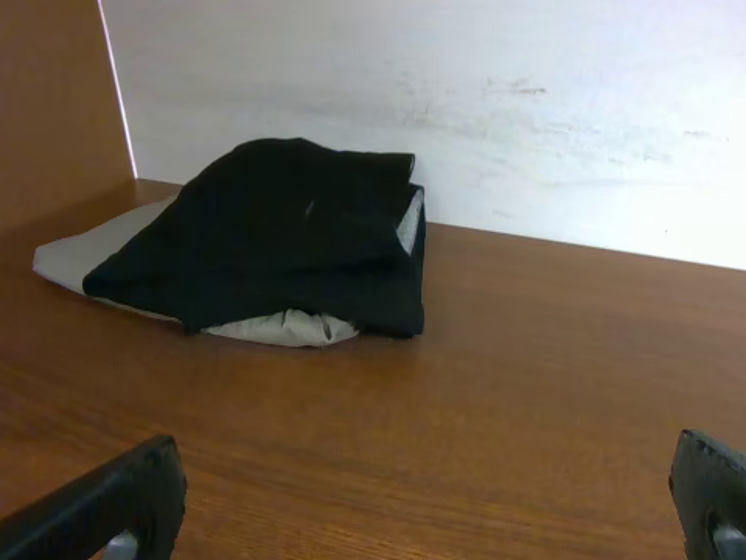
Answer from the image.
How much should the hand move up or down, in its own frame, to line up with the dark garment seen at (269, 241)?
It's 3.7in down.

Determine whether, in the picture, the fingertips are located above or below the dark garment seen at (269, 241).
The fingertips appear below the dark garment seen at (269, 241) in the picture.

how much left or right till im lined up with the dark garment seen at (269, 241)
5.7in to the left.

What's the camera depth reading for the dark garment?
Its depth is about 17.8in.

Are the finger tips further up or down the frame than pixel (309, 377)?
The finger tips are further down in the frame.

